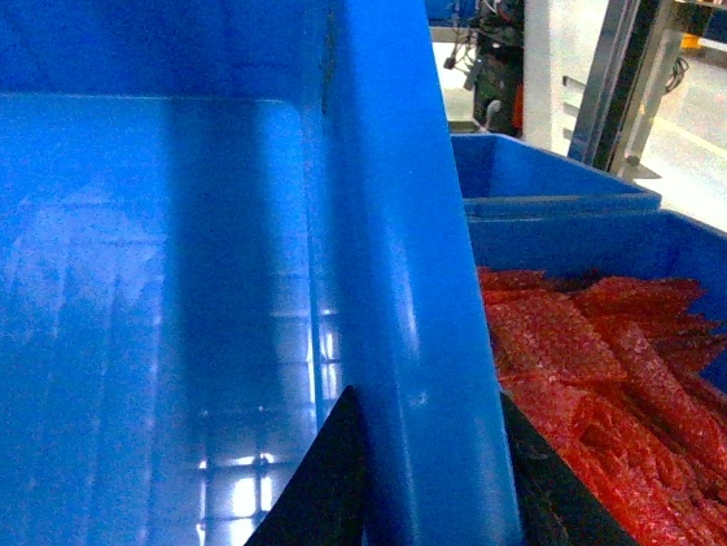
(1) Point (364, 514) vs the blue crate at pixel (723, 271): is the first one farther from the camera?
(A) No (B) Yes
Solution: A
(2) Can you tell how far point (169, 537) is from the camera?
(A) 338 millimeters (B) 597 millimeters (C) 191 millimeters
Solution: C
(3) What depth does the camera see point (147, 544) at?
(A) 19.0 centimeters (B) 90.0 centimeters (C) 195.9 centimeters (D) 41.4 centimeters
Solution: A
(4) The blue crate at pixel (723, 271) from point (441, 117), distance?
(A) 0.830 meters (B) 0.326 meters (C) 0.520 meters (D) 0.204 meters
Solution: C
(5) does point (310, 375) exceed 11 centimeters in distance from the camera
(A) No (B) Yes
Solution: B
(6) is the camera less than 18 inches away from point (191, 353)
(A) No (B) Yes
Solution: B
